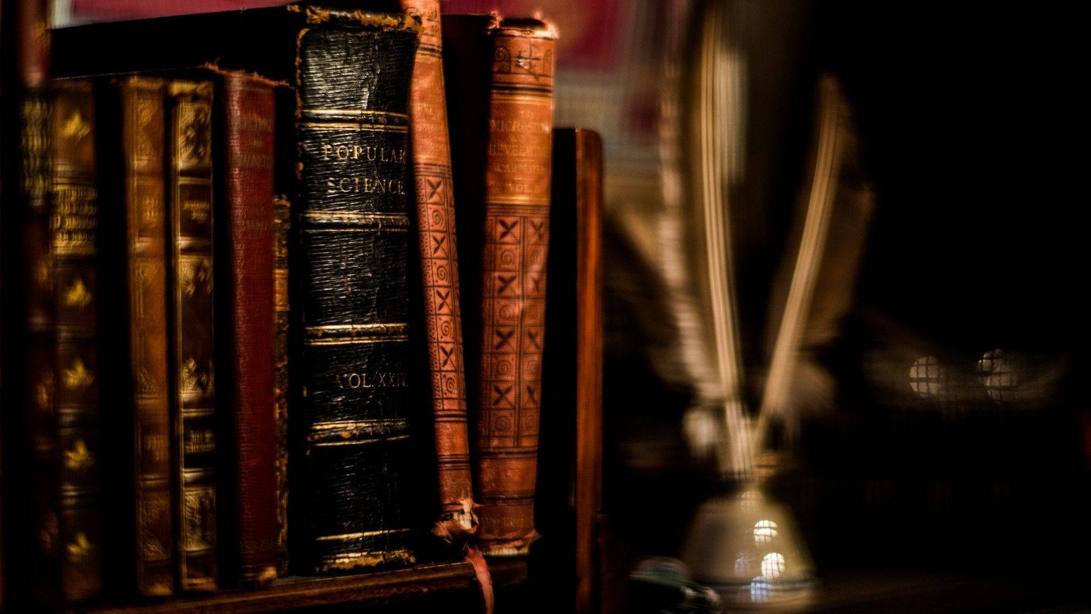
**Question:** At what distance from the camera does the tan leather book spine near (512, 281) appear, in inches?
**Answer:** 29.2 in

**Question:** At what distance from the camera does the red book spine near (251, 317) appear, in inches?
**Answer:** 25.9 in

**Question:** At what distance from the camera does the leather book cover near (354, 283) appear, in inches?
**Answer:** 26.9 in

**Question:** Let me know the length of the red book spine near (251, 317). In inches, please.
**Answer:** 7.8 in

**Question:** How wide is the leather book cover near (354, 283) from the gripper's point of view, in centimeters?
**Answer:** 4.3 cm

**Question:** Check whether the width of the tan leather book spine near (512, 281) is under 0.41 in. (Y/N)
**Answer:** N

